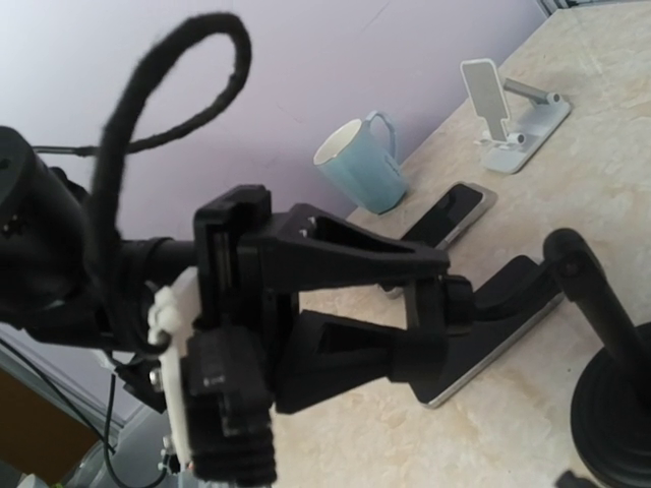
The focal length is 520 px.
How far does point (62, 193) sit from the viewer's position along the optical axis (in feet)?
0.643

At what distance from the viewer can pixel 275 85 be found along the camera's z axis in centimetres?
72.7

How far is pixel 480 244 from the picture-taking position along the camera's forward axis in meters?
0.496

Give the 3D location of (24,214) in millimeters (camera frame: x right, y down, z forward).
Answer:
(-109, -11, 175)

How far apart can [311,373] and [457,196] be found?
0.398 m

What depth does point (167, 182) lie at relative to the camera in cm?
73.4

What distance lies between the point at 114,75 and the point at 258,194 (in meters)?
0.537

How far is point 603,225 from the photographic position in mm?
392

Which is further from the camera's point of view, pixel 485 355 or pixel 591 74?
pixel 591 74

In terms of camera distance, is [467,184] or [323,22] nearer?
[467,184]

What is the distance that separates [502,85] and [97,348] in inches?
17.56

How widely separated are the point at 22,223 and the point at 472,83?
48.5 centimetres

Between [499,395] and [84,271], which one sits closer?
[84,271]

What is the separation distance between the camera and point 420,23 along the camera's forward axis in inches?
29.43

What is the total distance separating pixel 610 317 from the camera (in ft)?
0.702

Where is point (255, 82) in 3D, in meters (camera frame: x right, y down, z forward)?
(-0.092, -0.230, 0.719)

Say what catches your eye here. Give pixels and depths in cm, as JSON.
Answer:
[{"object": "white stand", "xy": [498, 112], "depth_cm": 52.0}, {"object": "dark phone", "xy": [498, 341], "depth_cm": 38.4}, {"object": "flat phone", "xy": [448, 219], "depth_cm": 54.5}, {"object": "teal mug", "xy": [361, 163], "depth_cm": 63.2}]

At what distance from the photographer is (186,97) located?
27.61 inches
